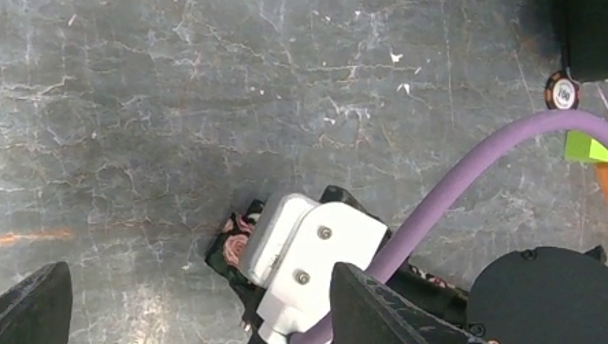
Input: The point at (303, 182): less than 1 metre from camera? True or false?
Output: true
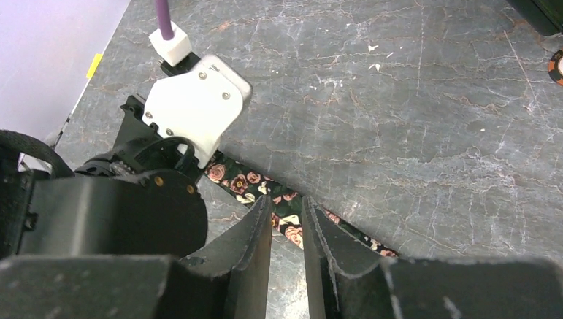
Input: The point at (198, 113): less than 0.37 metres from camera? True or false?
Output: true
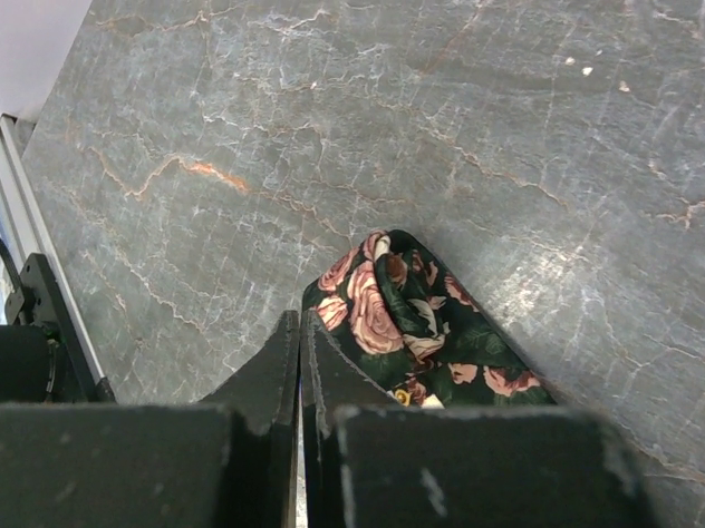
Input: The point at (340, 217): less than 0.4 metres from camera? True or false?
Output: true
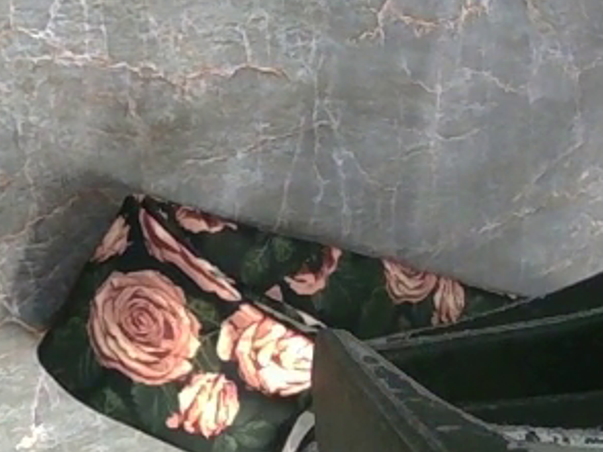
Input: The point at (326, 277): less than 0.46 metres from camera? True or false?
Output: true
